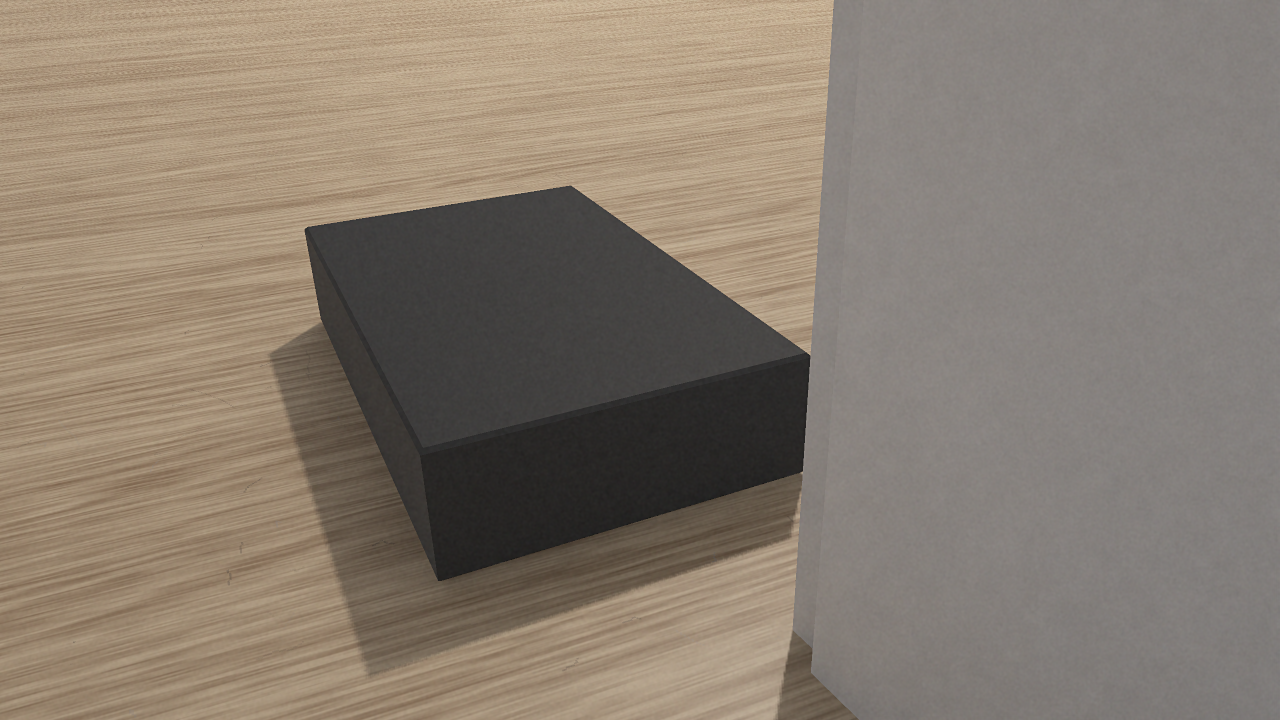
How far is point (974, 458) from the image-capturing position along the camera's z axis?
109mm

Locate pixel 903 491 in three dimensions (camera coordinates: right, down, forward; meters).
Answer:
(0.032, 0.016, 0.121)

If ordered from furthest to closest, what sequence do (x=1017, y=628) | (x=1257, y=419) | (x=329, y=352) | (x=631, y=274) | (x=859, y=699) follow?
1. (x=329, y=352)
2. (x=631, y=274)
3. (x=859, y=699)
4. (x=1017, y=628)
5. (x=1257, y=419)

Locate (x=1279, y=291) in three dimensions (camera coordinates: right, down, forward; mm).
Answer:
(49, -5, 76)

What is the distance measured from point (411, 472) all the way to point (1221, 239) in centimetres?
12.9

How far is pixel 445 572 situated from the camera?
0.170 m

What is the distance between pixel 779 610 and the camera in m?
0.163

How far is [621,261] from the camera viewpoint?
0.229 metres

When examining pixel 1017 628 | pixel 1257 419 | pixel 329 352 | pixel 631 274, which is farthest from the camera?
pixel 329 352

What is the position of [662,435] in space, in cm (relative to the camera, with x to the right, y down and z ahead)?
(0.4, 1.4, 17.8)

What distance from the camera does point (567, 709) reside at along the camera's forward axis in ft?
0.475

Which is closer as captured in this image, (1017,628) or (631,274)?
(1017,628)

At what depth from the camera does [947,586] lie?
11.8cm

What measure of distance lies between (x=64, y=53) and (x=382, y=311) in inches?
23.23

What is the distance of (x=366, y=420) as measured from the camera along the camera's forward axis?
218mm

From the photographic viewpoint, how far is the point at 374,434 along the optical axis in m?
0.210

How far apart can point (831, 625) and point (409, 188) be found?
0.279m

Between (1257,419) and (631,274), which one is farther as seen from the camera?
(631,274)

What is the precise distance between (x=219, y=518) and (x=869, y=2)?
0.150m

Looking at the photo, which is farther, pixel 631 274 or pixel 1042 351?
pixel 631 274

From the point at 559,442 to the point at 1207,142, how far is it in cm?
11.2

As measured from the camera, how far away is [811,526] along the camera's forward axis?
0.481 feet

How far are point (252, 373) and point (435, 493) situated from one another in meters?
0.102
